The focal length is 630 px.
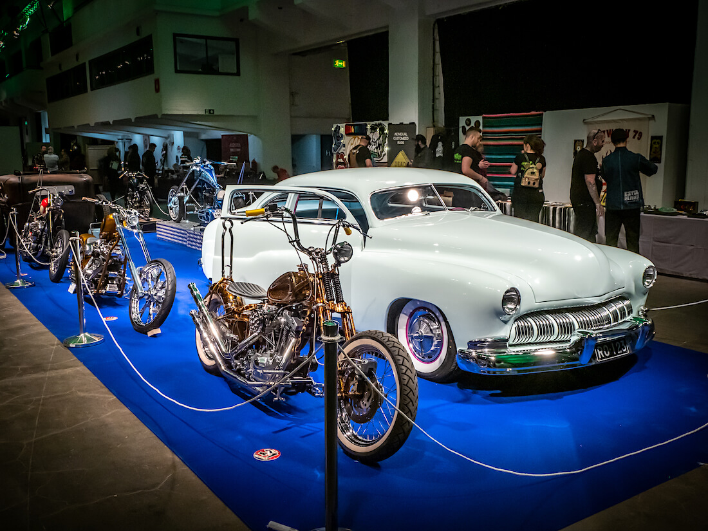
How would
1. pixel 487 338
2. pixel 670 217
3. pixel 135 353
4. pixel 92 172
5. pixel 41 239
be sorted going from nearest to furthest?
1. pixel 487 338
2. pixel 135 353
3. pixel 670 217
4. pixel 41 239
5. pixel 92 172

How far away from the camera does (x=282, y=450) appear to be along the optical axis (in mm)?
3590

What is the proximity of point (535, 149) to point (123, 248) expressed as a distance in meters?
4.73

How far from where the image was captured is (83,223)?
9945 mm

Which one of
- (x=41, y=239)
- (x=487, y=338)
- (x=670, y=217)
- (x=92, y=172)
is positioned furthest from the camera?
(x=92, y=172)

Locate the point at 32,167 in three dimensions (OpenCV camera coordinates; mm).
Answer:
(-9012, -2760, 17750)

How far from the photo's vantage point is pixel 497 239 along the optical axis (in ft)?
15.3

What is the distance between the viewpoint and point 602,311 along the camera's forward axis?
4.44 m

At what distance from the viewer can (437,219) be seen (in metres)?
5.18

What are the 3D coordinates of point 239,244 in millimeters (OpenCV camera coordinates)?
(-1099, -197, 6059)

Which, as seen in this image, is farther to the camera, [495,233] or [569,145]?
[569,145]

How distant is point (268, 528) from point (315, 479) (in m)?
0.48

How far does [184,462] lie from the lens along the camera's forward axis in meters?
3.48

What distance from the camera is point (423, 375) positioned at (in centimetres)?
464

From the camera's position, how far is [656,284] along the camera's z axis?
24.9 feet

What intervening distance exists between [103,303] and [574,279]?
5.24 m

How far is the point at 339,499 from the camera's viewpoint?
10.2 feet

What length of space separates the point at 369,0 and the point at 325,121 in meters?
7.61

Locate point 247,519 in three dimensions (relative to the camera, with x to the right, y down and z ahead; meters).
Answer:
(-0.49, 1.17, 2.93)

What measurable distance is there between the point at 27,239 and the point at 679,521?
9.42 m

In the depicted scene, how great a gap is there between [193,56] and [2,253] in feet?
34.4

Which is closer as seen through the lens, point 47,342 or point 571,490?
point 571,490

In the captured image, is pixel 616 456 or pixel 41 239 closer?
pixel 616 456
